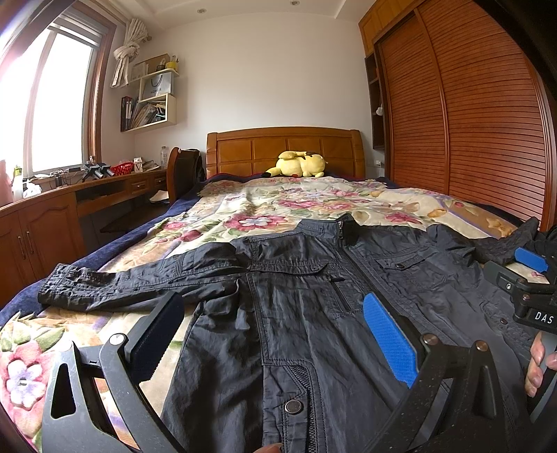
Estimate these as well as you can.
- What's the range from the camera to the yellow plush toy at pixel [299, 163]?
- 157.4 centimetres
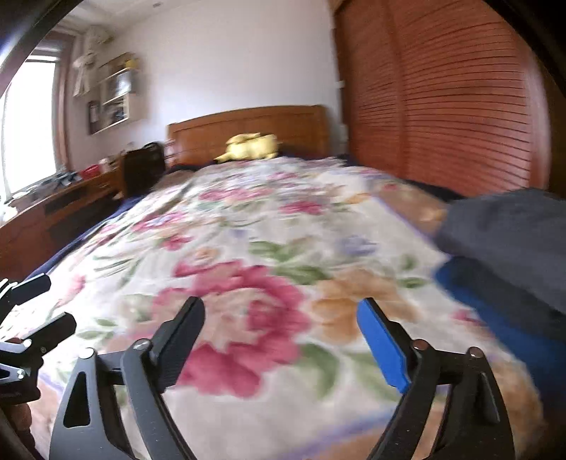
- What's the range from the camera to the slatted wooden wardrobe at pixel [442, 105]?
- 52.5 centimetres
